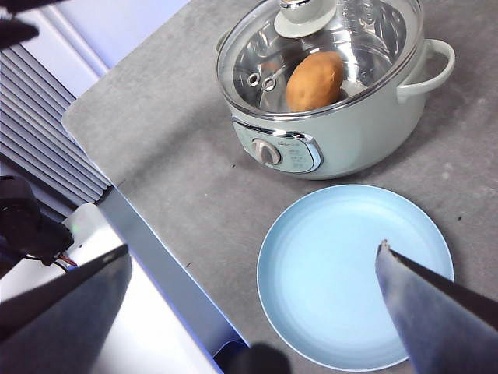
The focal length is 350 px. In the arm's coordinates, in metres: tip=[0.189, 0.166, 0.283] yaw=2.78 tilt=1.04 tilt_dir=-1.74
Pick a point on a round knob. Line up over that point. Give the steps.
Round knob: at (267, 153)
Where the gripper would land: (334, 372)
Error right in the picture ≈ -0.041 m
Error up in the picture ≈ 0.215 m
Picture right, in the arm's axes = (cos(yaw), sin(yaw)) = (cos(2.78), sin(2.78)) = (-0.935, 0.354)
Picture up, in the arm's axes = (-sin(yaw), cos(yaw)) = (-0.354, -0.935)
Move = error right * picture right + error up * picture up = -0.041 * (-0.935, 0.354) + 0.215 * (-0.354, -0.935) = (-0.038, -0.216) m
Goal = tip + move = (0.189, 0.166) + (-0.038, -0.216) = (0.151, -0.050) m
Distance to move = sqrt((-0.038)^2 + (-0.216)^2) = 0.219 m
Already lined up (within 0.02 m)? 0.219 >= 0.02, so no
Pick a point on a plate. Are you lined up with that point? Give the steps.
Plate: at (319, 288)
Where the gripper would land: (334, 372)
Error right in the picture ≈ -0.005 m
Error up in the picture ≈ 0.082 m
Picture right, in the arm's axes = (cos(yaw), sin(yaw)) = (cos(2.78), sin(2.78)) = (-0.935, 0.354)
Picture up, in the arm's axes = (-sin(yaw), cos(yaw)) = (-0.354, -0.935)
Move = error right * picture right + error up * picture up = -0.005 * (-0.935, 0.354) + 0.082 * (-0.354, -0.935) = (-0.024, -0.078) m
Goal = tip + move = (0.189, 0.166) + (-0.024, -0.078) = (0.165, 0.088) m
Distance to move = sqrt((-0.024)^2 + (-0.078)^2) = 0.082 m
Lined up (within 0.02 m)? 0.082 >= 0.02, so no
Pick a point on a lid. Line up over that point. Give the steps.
Lid: at (374, 34)
Where the gripper would land: (334, 372)
Error right in the picture ≈ 0.108 m
Error up in the picture ≈ 0.372 m
Picture right, in the arm's axes = (cos(yaw), sin(yaw)) = (cos(2.78), sin(2.78)) = (-0.935, 0.354)
Picture up, in the arm's axes = (-sin(yaw), cos(yaw)) = (-0.354, -0.935)
Move = error right * picture right + error up * picture up = 0.108 * (-0.935, 0.354) + 0.372 * (-0.354, -0.935) = (-0.233, -0.310) m
Goal = tip + move = (0.189, 0.166) + (-0.233, -0.310) = (-0.044, -0.144) m
Distance to move = sqrt((-0.233)^2 + (-0.310)^2) = 0.388 m
Already lined up (within 0.02 m)? 0.388 >= 0.02, so no
